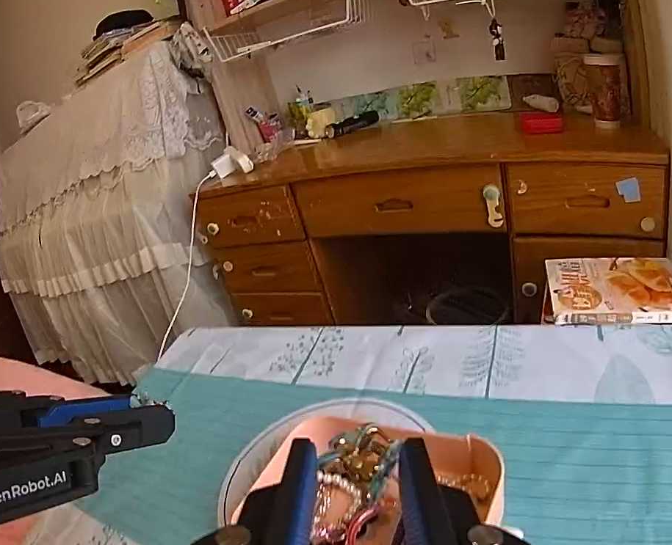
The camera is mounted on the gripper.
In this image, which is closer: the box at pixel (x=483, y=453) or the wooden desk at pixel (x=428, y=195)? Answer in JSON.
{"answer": "box"}
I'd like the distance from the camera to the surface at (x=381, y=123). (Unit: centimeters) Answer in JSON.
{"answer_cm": 136}
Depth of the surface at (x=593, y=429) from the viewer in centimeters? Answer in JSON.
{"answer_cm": 31}
